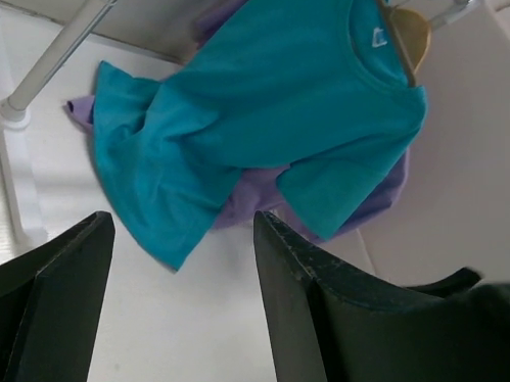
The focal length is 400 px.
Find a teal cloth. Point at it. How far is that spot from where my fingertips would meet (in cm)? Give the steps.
Where the fingertips would meet: at (181, 217), depth ~ 14.9 cm
Teal cloth: at (279, 91), depth ~ 64.6 cm
Ahead = object depth - fingertip depth = 64.6 - 14.9 = 49.7 cm
Right of the fingertips ~ 13.9 cm
Down from the fingertips ~ -15.0 cm
Total distance = sqrt(ahead**2 + right**2 + down**2) = sqrt(49.7**2 + 13.9**2 + (-15.0)**2) = 53.7 cm
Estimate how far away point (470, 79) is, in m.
0.687
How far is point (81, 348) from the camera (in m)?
0.108
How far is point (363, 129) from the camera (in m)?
0.585
